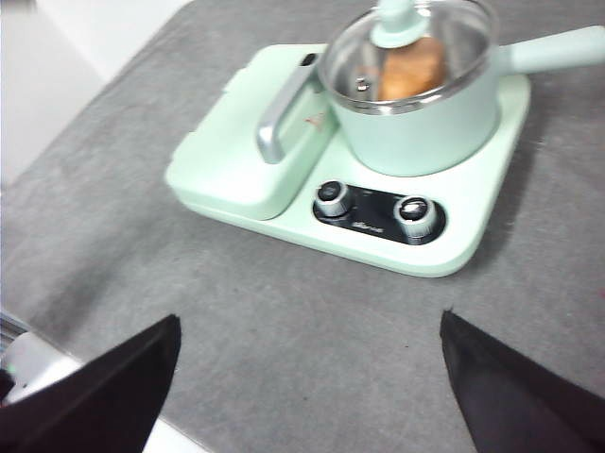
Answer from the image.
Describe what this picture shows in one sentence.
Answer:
A mint-green toy-like cooker with two knobs and a lidded pot sits on a grey surface, with dark gripper fingers in the foreground.
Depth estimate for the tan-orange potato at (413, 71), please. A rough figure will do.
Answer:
About 37cm.
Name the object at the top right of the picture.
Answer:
A mint-green pot with a lid
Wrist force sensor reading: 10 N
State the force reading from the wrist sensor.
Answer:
10 N
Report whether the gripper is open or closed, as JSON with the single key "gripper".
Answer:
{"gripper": "open"}
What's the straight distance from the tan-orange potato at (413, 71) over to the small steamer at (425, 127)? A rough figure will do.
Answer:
Around 6cm, point to point.
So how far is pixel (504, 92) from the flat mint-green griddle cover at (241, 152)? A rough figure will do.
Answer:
Straight line: 28cm.
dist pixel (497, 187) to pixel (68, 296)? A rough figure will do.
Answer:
Estimated: 53cm.
